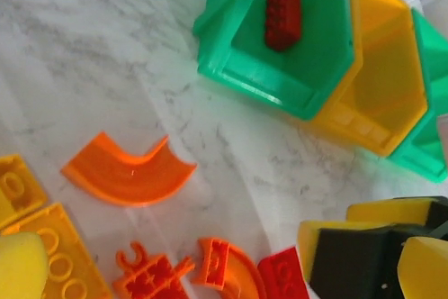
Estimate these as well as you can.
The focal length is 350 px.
If the camera pans steadily, which direction, right or left, keeps the small yellow block at pixel (77, 293) in view the longest?
A. left
B. right
Answer: A.
If pixels are streamed from the bottom row upward, does the small yellow block at pixel (77, 293) arrive after the orange curved lego at pixel (121, 178)?
A. yes
B. no
Answer: B.
If your eyes travel up the frame, which of the small yellow block at pixel (77, 293) or the orange curved lego at pixel (121, 178) is the final one they meet?
A. the small yellow block
B. the orange curved lego
Answer: B.
If the robot's leftward approach in the camera view was meant to end in line with the orange curved lego at pixel (121, 178), which error did it make, stopped short or overshot?
A. overshot
B. stopped short
Answer: B.
